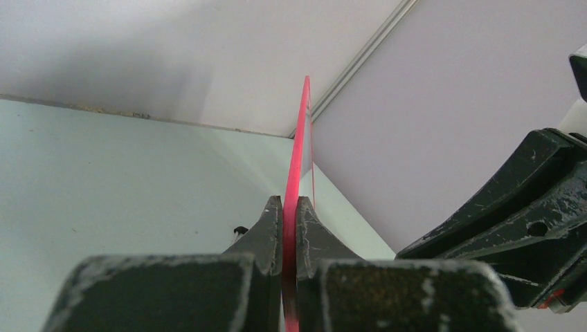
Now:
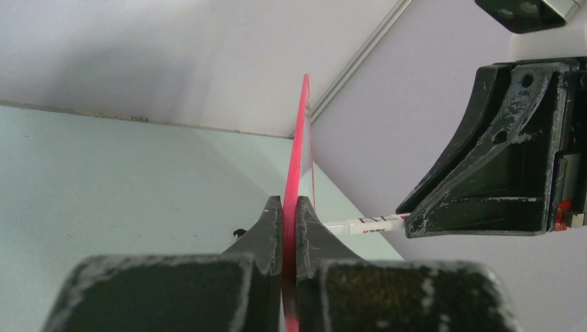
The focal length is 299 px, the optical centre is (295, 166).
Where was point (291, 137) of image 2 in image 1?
[291, 136]
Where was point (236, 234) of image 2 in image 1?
[236, 231]
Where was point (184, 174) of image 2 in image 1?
[185, 171]
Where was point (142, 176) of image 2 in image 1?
[144, 172]
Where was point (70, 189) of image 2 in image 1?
[73, 183]
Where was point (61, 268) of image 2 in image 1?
[65, 261]
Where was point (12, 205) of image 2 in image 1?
[16, 198]
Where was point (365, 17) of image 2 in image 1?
[367, 19]
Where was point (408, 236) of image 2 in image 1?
moved
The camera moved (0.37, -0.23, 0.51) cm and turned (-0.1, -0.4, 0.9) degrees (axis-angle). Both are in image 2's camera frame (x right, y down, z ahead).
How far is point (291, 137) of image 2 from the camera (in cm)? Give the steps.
Same point in image 1: (291, 136)
Lens distortion: small
Without the rotation = (291, 136) rotated by (0.1, 0.4, -0.9) degrees = (293, 136)
Disparity in x = 293 − 291 = 2 px, too small to triangulate
Depth ≈ 102.6 cm
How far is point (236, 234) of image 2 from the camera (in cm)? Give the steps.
Same point in image 1: (236, 231)
Lens distortion: small
Without the rotation = (236, 231) rotated by (0.1, 0.4, -0.9) degrees = (239, 231)
Disparity in x = 239 − 236 = 3 px, too small to triangulate
Depth ≈ 46.5 cm
